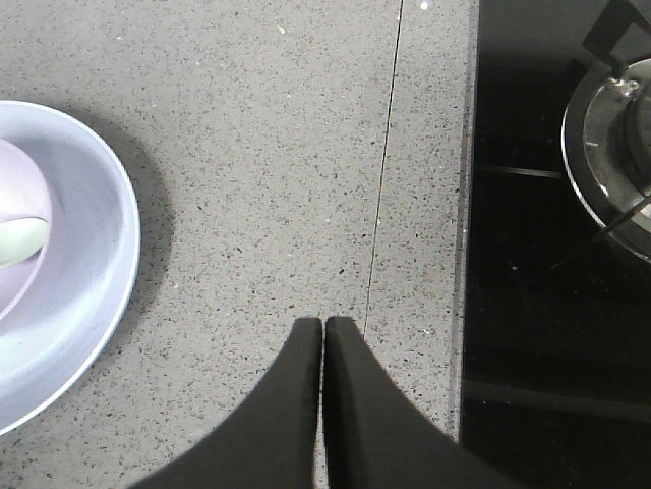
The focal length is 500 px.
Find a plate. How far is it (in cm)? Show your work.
Location: (51, 341)
Edge pixels: (70, 117), (70, 386)
Apparent size = 386 - 117 = 269 px
Actual size ~ 17.3 cm
Distance = focal length * actual size / apparent size = 500 * 17.3 / 269 = 32.2 cm
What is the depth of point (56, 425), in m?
0.30
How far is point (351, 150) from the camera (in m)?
0.36
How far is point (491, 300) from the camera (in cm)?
31.4
